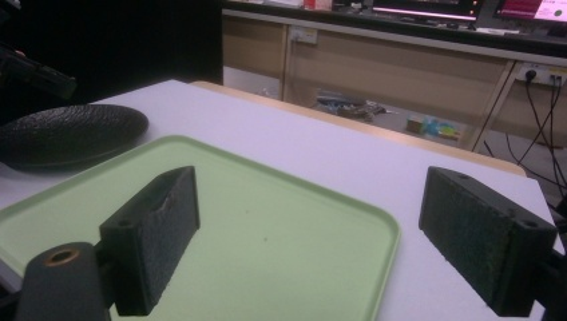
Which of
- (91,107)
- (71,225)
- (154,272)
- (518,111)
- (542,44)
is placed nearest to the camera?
(154,272)

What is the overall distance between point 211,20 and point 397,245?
136.8 cm

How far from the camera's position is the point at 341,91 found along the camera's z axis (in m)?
1.698

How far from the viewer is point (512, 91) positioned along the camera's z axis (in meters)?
1.415

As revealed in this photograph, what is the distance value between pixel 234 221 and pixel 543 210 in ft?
1.367

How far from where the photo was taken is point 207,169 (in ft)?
1.363

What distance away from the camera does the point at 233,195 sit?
0.366 m

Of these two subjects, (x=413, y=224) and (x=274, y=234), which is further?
(x=413, y=224)

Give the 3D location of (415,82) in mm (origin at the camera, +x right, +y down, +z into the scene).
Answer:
(688, -406, 1507)

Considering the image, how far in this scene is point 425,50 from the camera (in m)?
1.419

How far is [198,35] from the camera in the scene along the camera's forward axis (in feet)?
4.156

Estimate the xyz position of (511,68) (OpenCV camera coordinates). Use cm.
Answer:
(105.4, -42.2, 133.0)

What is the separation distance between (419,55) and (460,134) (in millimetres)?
946

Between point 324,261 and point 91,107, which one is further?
point 91,107

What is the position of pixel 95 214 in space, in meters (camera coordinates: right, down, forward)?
(-0.210, 0.061, 0.324)

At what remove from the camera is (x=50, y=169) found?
1.307 feet

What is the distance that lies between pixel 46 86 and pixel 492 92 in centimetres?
168.5

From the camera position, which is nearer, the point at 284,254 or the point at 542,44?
the point at 284,254

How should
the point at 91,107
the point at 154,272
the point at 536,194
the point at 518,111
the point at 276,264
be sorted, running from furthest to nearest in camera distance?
the point at 518,111, the point at 91,107, the point at 536,194, the point at 276,264, the point at 154,272

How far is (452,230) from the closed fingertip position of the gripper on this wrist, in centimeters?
5.1

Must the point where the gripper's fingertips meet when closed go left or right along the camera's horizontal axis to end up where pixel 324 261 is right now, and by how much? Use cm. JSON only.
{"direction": "right", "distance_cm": 3.2}

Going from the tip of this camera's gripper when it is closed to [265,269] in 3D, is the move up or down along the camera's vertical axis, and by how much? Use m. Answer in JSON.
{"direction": "down", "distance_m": 0.098}

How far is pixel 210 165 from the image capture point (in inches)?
16.72

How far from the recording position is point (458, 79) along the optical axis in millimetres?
1424

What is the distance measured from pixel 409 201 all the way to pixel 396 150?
5.63 inches

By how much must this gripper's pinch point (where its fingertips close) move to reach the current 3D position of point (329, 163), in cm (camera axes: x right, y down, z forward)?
(6.4, -0.1, 34.1)

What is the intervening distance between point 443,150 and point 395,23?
109.9cm
